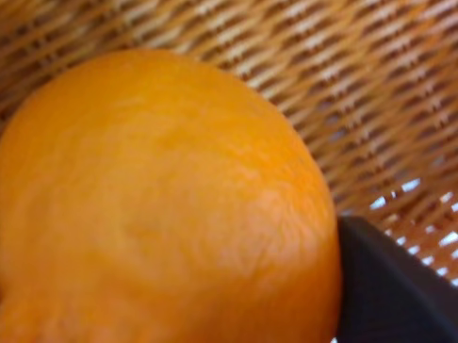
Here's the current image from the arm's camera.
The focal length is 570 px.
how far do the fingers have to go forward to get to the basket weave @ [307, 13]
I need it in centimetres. About 4.7 cm.
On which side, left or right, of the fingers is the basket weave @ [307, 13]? Right.
